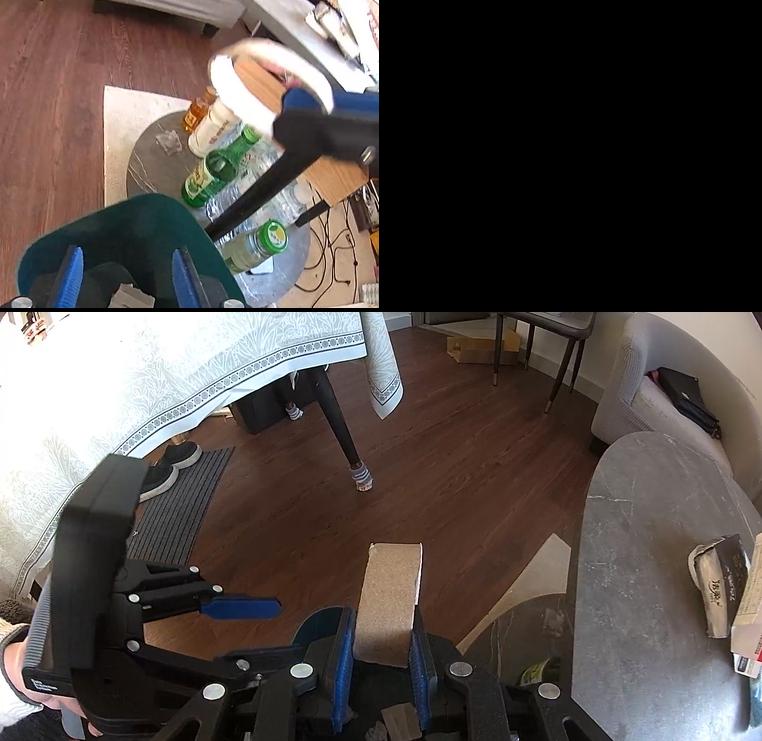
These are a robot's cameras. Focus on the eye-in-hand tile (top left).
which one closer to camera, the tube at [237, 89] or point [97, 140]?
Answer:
the tube at [237, 89]
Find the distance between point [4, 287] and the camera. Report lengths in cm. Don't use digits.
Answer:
thirty-nine centimetres
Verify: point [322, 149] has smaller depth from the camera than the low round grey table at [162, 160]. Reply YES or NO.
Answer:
YES
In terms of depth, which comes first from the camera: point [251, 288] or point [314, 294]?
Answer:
point [251, 288]
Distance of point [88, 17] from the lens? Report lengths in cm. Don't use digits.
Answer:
one hundred two centimetres
